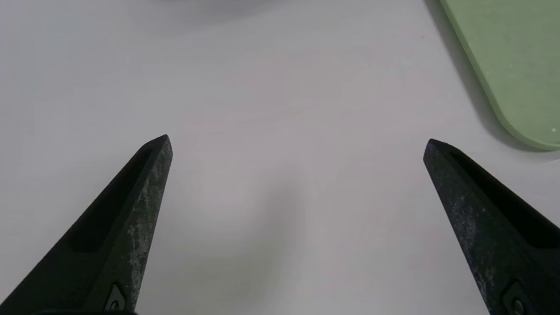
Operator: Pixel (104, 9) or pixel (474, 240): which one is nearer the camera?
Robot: Pixel (474, 240)
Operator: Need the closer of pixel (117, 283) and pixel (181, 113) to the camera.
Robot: Pixel (117, 283)
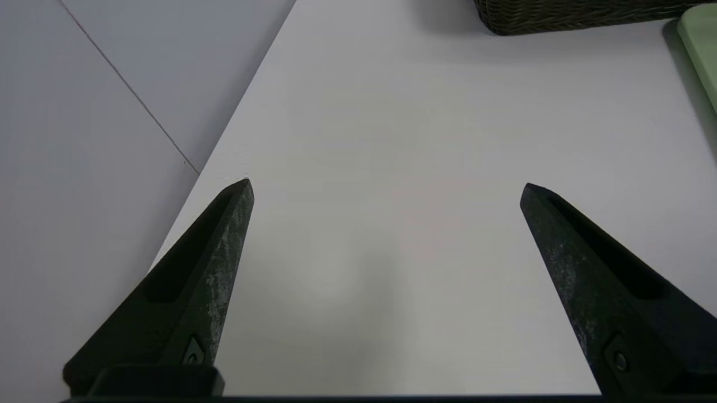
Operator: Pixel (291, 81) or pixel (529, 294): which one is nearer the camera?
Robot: Pixel (529, 294)
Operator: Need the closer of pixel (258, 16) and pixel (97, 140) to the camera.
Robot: Pixel (97, 140)
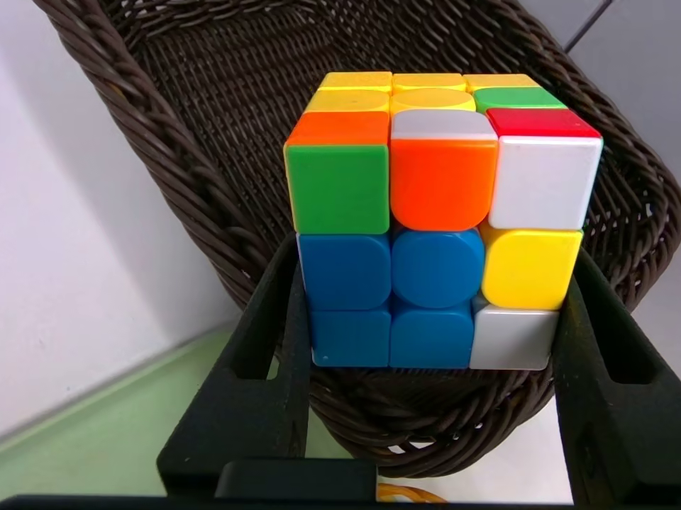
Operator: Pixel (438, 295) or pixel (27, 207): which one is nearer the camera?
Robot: Pixel (438, 295)
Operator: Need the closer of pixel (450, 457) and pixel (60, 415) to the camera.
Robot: Pixel (450, 457)
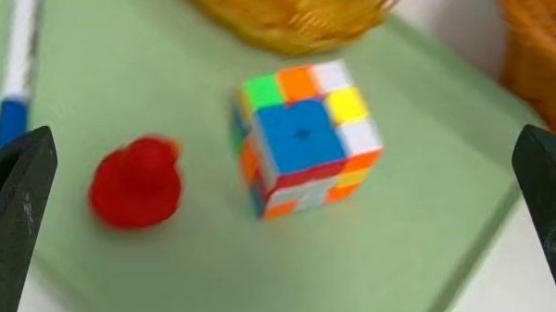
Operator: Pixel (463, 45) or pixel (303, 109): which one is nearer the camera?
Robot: Pixel (303, 109)
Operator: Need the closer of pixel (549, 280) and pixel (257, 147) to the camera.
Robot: Pixel (257, 147)
